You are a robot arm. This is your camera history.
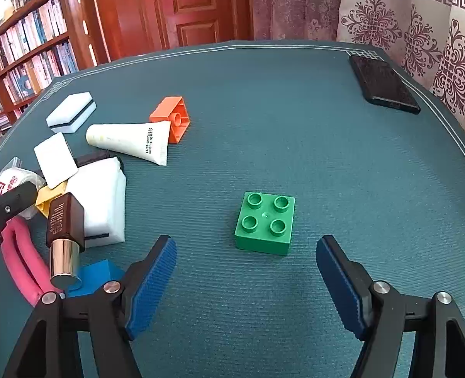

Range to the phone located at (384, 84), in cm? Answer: 24.5 centimeters
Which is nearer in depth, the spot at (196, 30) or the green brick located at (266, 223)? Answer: the green brick located at (266, 223)
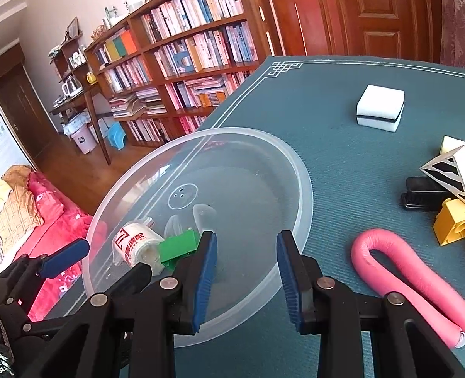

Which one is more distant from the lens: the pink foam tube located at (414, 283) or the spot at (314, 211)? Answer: the spot at (314, 211)
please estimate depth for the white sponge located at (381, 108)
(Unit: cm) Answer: 20.5 centimeters
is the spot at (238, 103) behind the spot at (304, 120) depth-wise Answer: yes
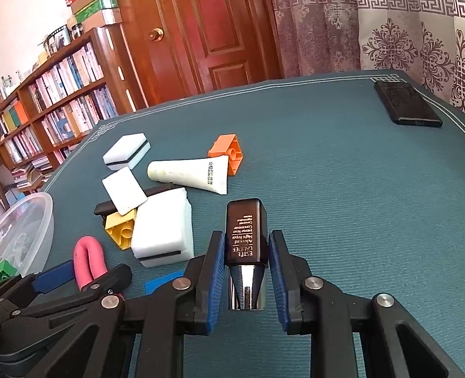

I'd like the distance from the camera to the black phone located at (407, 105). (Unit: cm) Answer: 25.7 centimeters
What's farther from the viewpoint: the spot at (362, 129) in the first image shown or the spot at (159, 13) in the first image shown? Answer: the spot at (159, 13) in the first image shown
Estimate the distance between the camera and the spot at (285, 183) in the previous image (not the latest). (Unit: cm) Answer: 19.2 centimeters
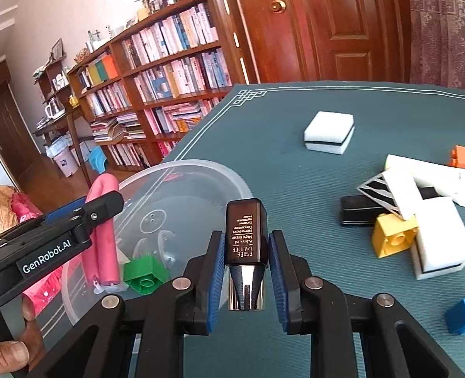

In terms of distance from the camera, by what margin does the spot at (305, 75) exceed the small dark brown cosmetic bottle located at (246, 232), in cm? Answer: 91.7 centimeters
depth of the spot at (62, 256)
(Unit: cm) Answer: 9.6 centimeters
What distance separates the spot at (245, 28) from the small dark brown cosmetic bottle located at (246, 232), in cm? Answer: 121.1 centimeters
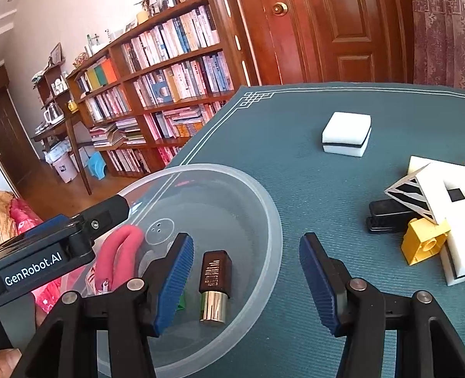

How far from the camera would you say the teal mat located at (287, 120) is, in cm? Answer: 35.5 centimeters
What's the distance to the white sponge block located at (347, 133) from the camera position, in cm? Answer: 23.3 centimeters
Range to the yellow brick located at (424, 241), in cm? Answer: 12.3 centimeters
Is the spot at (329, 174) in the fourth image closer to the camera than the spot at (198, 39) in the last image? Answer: yes
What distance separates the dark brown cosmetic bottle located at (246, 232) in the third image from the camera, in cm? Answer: 11.7 centimeters
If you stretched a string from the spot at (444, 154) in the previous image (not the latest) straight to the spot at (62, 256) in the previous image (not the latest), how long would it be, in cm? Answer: 36.8 centimeters
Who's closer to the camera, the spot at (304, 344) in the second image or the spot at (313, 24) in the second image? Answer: the spot at (304, 344) in the second image
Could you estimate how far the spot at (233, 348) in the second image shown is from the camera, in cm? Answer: 13.5 centimeters
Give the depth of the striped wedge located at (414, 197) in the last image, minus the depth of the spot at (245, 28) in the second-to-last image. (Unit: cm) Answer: -86.4 centimeters
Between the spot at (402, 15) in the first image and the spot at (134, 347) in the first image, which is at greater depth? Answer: the spot at (402, 15) in the first image
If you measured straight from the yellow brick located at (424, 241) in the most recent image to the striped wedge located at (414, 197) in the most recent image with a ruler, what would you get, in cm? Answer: 3.3 centimeters
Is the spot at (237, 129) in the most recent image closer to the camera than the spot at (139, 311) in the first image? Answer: no
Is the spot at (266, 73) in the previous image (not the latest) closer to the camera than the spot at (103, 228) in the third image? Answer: no
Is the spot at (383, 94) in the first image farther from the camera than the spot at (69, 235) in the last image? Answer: yes
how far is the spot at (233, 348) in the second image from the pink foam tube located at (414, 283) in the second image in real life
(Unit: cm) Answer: 12.6 centimeters
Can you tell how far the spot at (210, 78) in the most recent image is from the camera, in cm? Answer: 112.1 centimeters
